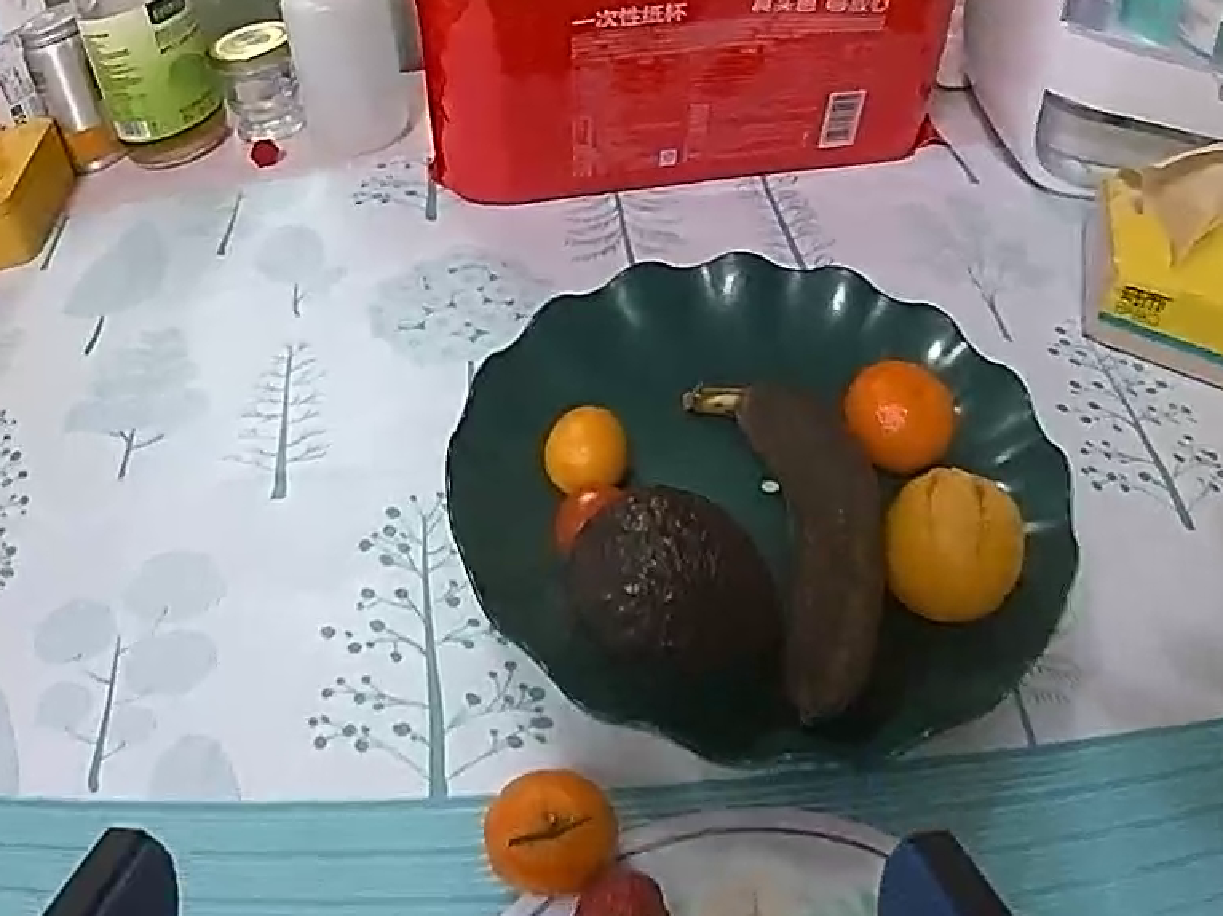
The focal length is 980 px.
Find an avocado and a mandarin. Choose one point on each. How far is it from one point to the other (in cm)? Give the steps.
Avocado: at (672, 591), depth: about 29.6 cm
Mandarin: at (550, 830), depth: about 27.4 cm
Gap in the image plane: about 7.8 cm
Depth gap = 29.6 - 27.4 = 2.2 cm
Straight-line distance = sqrt(gap in the image plane^2 + depth gap^2) = sqrt(7.8^2 + 2.2^2) = 8.1 cm
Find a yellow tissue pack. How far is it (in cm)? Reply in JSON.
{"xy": [1217, 265], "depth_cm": 36.3}
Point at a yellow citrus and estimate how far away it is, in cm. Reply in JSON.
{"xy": [953, 543], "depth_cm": 30.0}
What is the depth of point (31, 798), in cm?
32.6
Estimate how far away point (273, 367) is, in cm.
43.9
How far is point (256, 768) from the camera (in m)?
0.329
